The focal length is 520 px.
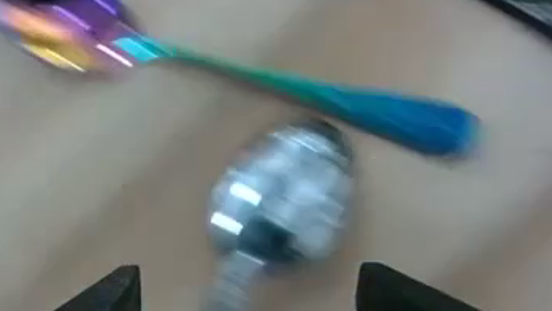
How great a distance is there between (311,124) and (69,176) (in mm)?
92

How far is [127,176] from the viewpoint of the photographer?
185 mm

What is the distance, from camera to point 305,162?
17.6 cm

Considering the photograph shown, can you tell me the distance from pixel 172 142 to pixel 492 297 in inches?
4.69

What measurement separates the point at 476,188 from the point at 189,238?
0.097 meters

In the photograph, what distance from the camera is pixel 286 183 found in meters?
0.174

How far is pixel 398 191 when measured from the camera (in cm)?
17.9

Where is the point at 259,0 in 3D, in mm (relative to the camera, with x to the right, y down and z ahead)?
(-7, -55, 190)

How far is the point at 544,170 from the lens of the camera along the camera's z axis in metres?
0.177

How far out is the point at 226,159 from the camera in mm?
184

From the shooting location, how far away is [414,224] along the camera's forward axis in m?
0.177

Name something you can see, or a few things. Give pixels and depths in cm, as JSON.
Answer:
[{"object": "silver spoon bowl", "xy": [286, 199], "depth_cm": 17.2}, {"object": "iridescent spoon", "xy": [64, 27], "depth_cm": 17.8}]

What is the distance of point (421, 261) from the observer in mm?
176

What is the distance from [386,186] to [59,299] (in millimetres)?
125

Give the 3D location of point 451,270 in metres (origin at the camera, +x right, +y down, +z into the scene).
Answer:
(0.056, 0.038, 0.175)
